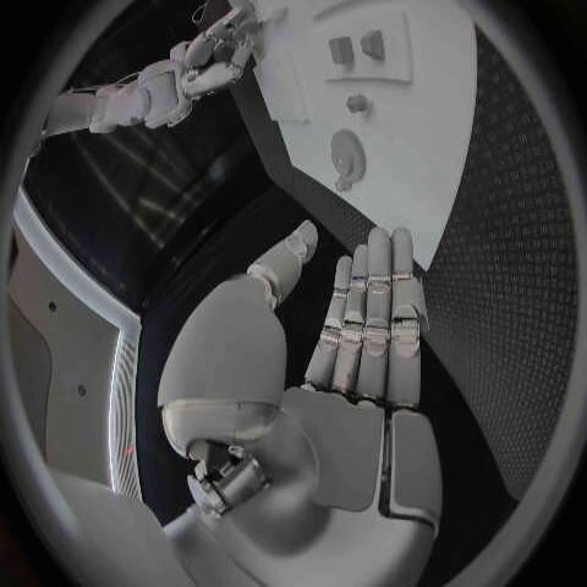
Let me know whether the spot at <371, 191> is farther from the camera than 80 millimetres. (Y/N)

Y.

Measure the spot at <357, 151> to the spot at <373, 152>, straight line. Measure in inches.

0.8 inches.

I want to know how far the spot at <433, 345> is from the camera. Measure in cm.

22.8 centimetres.

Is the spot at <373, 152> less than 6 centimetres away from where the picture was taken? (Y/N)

N.

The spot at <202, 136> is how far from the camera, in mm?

1067 millimetres.

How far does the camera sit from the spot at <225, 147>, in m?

1.241 metres.

